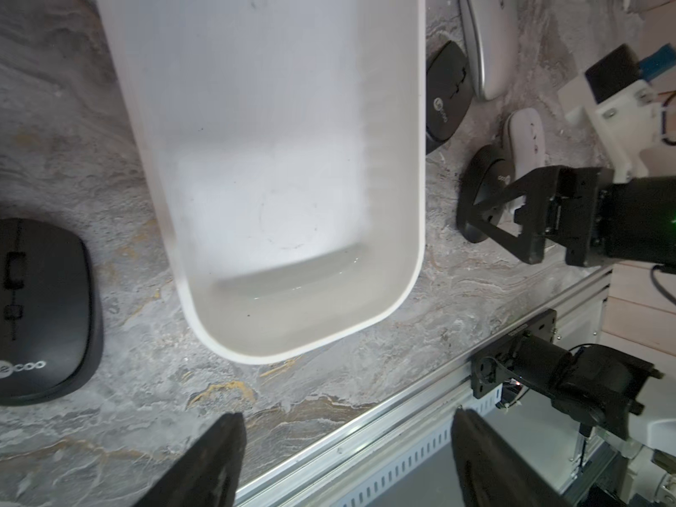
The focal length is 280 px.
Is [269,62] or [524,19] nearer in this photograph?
[269,62]

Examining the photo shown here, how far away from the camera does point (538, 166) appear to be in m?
0.318

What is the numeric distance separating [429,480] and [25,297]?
47.6 cm

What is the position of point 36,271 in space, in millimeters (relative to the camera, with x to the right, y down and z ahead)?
(-153, 9, 149)

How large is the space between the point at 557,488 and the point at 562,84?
0.852 meters

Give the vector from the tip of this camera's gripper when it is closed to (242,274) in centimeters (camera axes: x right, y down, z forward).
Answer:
(-7.5, -3.7, 12.2)

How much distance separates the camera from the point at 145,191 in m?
0.182

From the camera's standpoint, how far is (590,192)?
0.188m

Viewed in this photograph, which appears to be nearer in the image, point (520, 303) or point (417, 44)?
point (417, 44)

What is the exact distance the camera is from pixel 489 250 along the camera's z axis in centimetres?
35.3

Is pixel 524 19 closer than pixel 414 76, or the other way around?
pixel 414 76

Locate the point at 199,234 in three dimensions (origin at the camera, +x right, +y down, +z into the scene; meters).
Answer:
(-0.094, -0.012, 0.197)

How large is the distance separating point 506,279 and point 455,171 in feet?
0.588

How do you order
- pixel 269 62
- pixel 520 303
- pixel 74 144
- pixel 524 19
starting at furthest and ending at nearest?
1. pixel 520 303
2. pixel 524 19
3. pixel 269 62
4. pixel 74 144

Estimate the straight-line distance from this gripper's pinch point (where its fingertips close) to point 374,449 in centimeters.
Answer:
29.0

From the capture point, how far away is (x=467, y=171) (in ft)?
0.980

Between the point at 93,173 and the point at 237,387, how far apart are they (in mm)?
172

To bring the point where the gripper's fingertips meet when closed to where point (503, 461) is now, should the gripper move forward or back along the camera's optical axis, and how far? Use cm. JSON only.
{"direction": "back", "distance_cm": 2.8}

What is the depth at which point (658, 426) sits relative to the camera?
0.274 m

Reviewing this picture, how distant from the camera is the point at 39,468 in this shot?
185mm

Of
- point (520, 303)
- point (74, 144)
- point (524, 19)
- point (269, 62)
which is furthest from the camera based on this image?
point (520, 303)

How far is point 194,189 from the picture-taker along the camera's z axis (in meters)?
0.190

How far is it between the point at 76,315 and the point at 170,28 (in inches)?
6.28

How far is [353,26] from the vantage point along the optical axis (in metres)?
0.209

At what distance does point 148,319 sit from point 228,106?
143mm

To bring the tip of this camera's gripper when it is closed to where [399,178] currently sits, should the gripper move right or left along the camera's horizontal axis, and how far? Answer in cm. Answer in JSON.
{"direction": "right", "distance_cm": 4.3}

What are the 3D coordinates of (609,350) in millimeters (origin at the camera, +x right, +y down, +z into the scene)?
(343, 114, 342)
